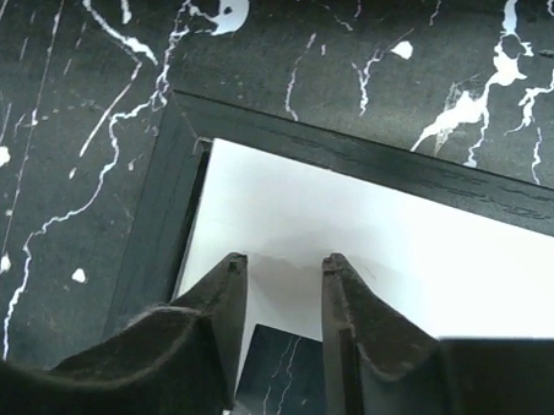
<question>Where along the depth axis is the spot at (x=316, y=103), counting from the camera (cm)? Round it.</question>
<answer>16 centimetres</answer>
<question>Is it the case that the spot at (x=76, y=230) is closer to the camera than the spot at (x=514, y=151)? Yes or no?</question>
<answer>No</answer>
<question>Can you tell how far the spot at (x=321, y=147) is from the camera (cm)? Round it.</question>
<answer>16 centimetres</answer>
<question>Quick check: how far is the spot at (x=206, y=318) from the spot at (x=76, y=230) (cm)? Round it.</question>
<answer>10 centimetres</answer>
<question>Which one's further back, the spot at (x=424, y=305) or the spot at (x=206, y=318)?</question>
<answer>The spot at (x=424, y=305)</answer>
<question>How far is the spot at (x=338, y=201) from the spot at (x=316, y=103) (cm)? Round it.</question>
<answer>3 centimetres</answer>
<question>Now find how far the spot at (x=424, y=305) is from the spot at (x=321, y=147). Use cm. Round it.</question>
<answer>6 centimetres</answer>
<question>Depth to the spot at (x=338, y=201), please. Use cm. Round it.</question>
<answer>16 centimetres</answer>
